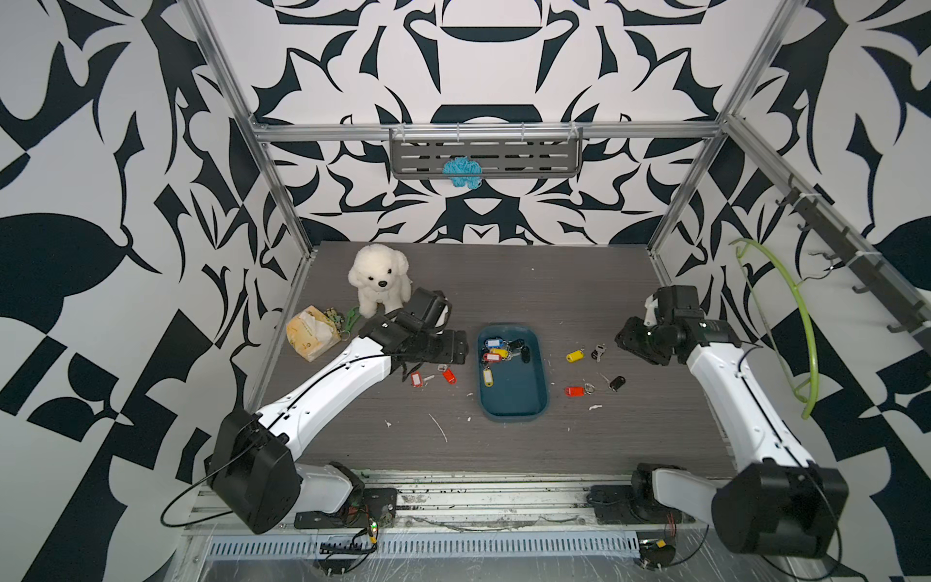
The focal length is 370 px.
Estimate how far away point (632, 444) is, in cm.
84.1
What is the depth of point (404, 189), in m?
1.09
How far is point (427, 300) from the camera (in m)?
0.62
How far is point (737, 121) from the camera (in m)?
0.89
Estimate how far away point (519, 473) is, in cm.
80.7
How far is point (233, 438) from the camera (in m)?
0.41
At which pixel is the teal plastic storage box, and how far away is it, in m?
(521, 392), 0.900 m
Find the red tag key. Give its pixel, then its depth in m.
(589, 389), 0.916 m
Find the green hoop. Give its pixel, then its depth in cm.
(772, 253), 75.9 cm
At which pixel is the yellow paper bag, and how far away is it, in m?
(312, 332), 0.959 m
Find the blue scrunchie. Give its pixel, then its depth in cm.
(458, 165), 92.0 cm
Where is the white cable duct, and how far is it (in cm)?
(388, 544), 71.7 cm
